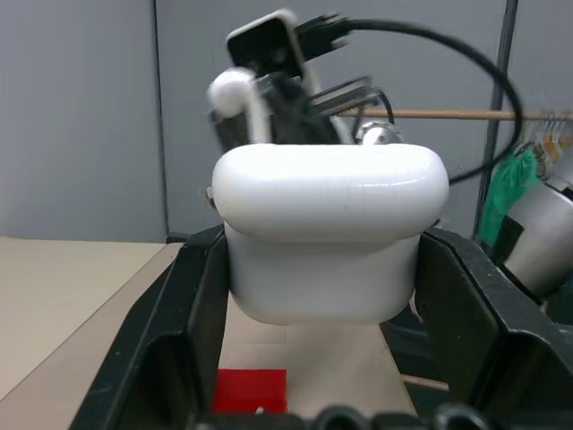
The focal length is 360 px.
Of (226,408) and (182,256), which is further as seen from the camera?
(226,408)

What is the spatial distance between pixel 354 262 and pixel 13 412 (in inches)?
14.42

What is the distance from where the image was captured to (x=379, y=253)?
8.4 cm

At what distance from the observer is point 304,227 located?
0.075m

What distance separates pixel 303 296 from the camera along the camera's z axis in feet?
0.289

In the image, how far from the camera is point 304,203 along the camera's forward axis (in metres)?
0.073

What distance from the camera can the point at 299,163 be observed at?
2.93 inches

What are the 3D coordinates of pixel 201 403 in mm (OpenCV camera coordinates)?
(-17, 37, 69)

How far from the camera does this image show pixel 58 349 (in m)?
0.384

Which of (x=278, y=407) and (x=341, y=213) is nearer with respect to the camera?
(x=341, y=213)

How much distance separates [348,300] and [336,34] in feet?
0.602

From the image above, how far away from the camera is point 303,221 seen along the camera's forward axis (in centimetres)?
7.4

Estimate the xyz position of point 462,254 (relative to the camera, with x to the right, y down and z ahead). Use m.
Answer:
(0.037, 0.008, 0.075)

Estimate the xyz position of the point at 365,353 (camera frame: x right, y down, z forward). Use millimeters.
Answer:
(84, 146, 376)

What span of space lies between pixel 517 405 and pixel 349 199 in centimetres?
4.7

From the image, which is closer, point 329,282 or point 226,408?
point 329,282

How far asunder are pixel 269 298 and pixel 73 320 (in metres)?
0.455

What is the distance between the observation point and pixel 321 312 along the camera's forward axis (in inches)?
3.51

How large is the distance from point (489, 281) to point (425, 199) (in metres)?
0.020

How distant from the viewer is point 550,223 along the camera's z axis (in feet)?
0.912

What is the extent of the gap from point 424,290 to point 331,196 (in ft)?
0.122
